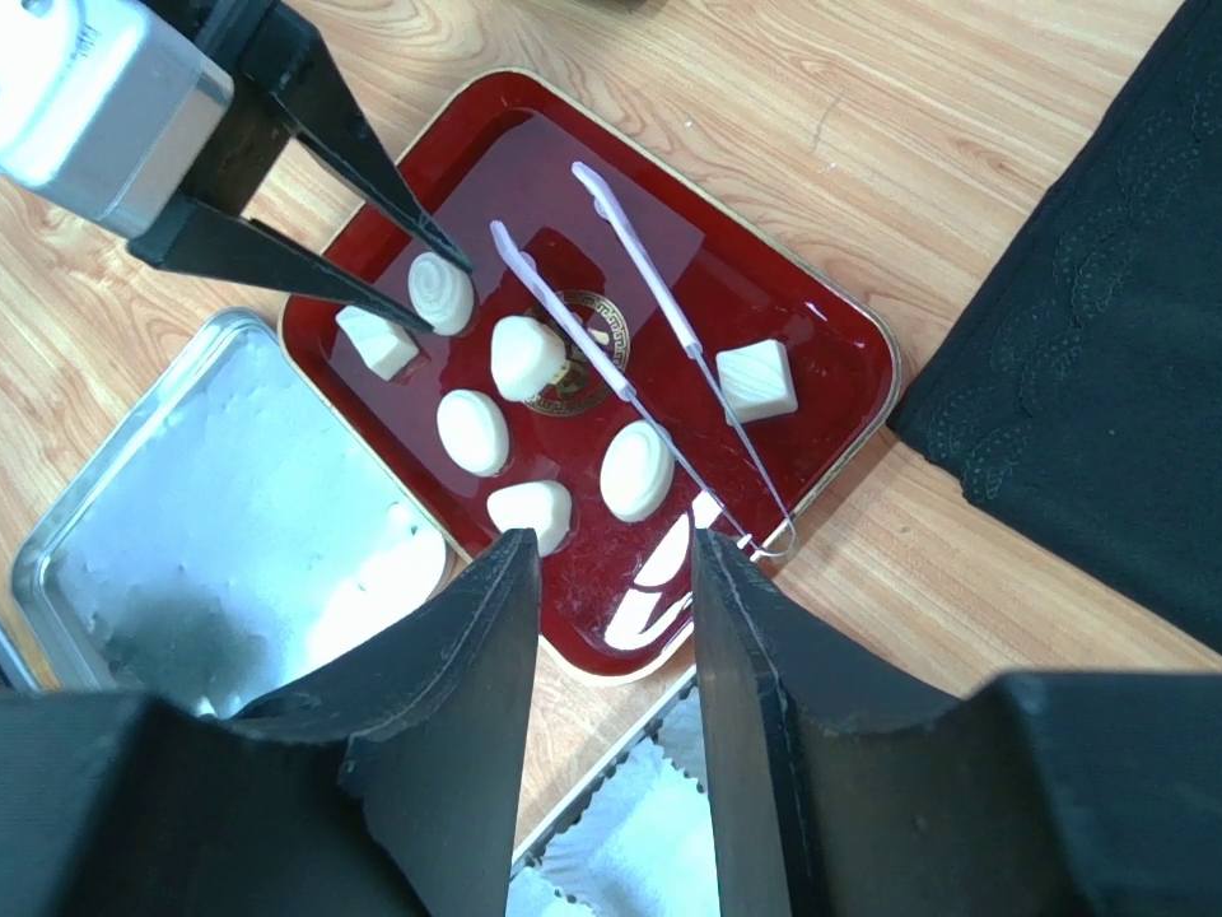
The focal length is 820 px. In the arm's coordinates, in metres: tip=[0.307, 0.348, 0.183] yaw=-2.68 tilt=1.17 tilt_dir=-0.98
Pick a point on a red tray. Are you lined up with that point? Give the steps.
Red tray: pixel (491, 154)
Going straight down, the gripper lands at: (746, 615)
Gap right in the image ≈ -0.106 m
Gap up in the image ≈ 0.210 m
Image right, in the arm's axes = (cos(yaw), sin(yaw)) = (cos(-2.68), sin(-2.68)) = (-0.895, -0.445)
Image up, in the arm's axes = (-sin(yaw), cos(yaw)) = (0.445, -0.895)
Move = gap right × image right + gap up × image up = -0.106 × (-0.895, -0.445) + 0.210 × (0.445, -0.895) = (0.188, -0.141) m
Goal = tip + move = (0.307, 0.348) + (0.188, -0.141) = (0.495, 0.207) m
Length of the move = √(0.188² + (-0.141)²) = 0.235 m
Lined up (within 0.02 m)? 0.235 ≥ 0.02, so no
